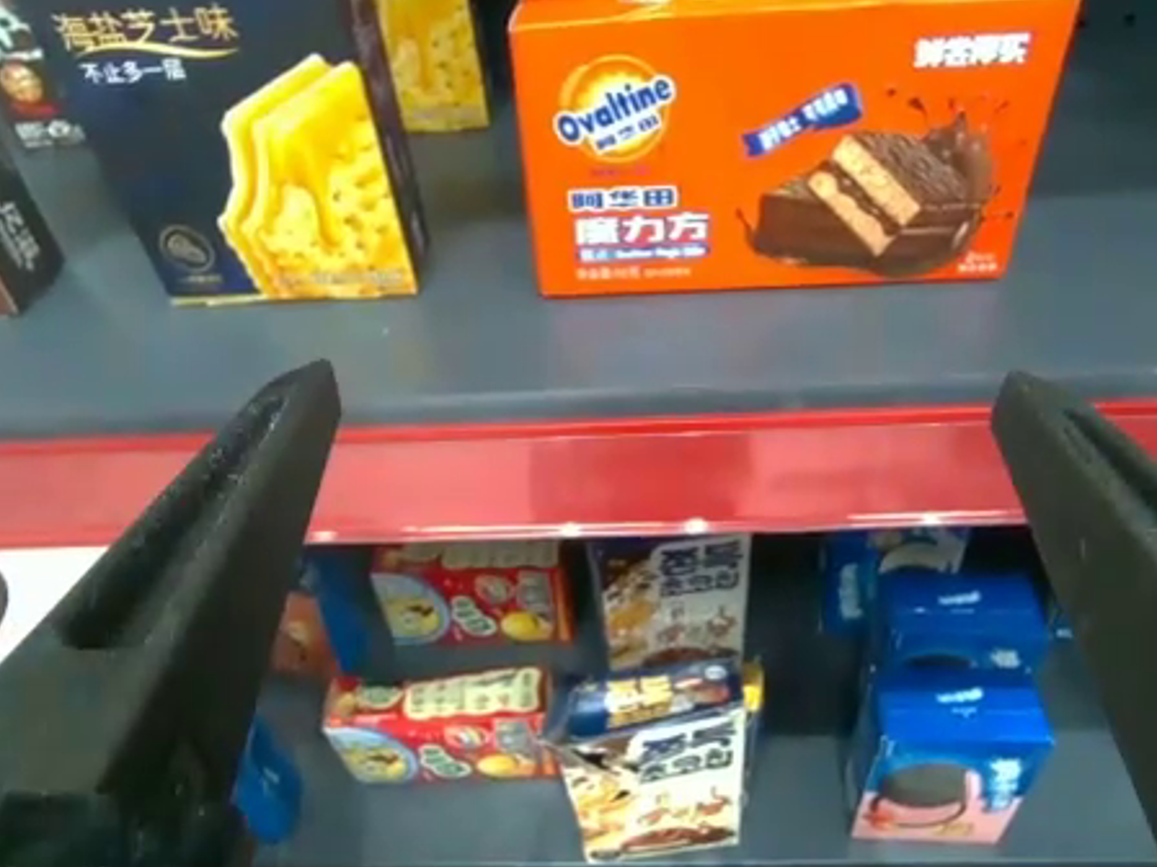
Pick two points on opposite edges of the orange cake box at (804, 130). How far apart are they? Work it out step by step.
Real span ≈ 16.9 cm
Opposite edges: (521, 143), (1048, 119)
Apparent span = √((1048 - 521)² + (143 - 119)²) = 528 px
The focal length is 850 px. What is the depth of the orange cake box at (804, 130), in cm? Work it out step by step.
Distance = focal length · real span / apparent span = 850 · 16.9 / 528 = 27.2 cm
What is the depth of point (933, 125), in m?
0.271
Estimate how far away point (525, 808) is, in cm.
57.2
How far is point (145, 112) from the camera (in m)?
0.282
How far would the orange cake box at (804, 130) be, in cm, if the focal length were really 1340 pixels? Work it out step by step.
Distance = focal length · real span / apparent span = 1340 · 16.9 / 528 = 42.9 cm
